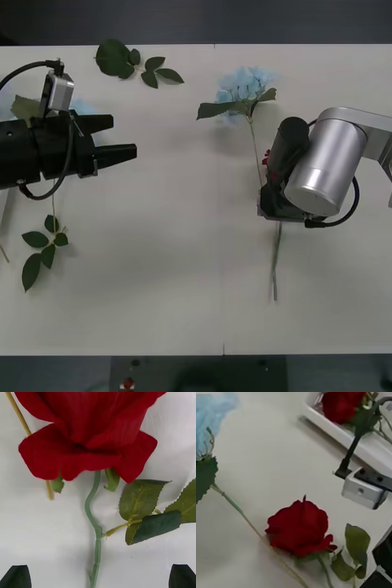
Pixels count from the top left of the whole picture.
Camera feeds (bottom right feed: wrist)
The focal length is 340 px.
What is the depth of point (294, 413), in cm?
77.7
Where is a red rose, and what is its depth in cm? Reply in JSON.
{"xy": [300, 526], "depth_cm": 41.3}
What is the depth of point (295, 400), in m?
0.833
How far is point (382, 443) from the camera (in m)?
0.847
